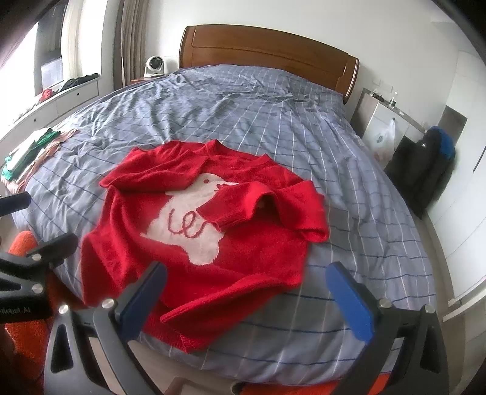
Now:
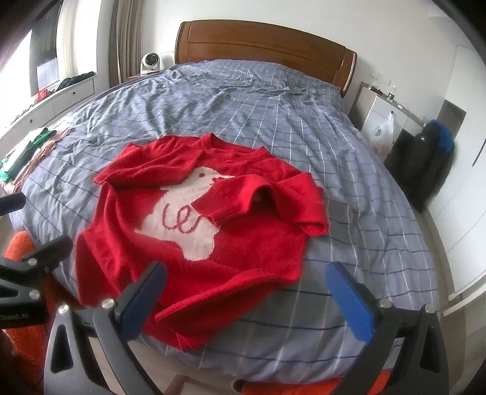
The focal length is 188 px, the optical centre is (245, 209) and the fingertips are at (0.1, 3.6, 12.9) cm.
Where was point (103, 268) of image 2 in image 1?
[109, 270]
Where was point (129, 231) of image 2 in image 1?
[136, 235]
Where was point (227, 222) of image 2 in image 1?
[231, 228]
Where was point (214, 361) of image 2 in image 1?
[216, 362]
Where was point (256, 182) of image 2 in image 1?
[259, 189]
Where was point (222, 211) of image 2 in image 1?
[227, 217]
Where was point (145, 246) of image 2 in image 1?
[151, 250]
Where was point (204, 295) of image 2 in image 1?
[209, 298]
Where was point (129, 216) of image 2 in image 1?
[135, 220]
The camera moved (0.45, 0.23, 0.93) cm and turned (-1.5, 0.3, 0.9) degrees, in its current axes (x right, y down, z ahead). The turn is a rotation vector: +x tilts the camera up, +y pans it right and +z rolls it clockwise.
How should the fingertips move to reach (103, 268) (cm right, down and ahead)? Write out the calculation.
Match in image 1: (109, 270)
Lens distortion: too large to triangulate
Depth by eye ~ 19.0 cm
Right of the camera ~ -19.4 cm
Down from the camera ~ 8.1 cm
From the fingertips = (right, down, depth) - fingertips = (-19.4, 8.1, 19.0) - (0.1, 3.6, 12.9) = (-19.5, 4.5, 6.1) cm
Between the fingers? no
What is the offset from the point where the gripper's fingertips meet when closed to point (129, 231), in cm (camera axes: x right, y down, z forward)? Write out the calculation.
Match in image 1: (136, 235)
Lens distortion: too large to triangulate
Depth by eye ~ 22.1 cm
Right of the camera ~ -15.9 cm
Down from the camera ~ 3.1 cm
From the fingertips = (right, down, depth) - fingertips = (-15.9, 3.1, 22.1) - (0.1, 3.6, 12.9) = (-16.0, -0.5, 9.2) cm
Between the fingers? no
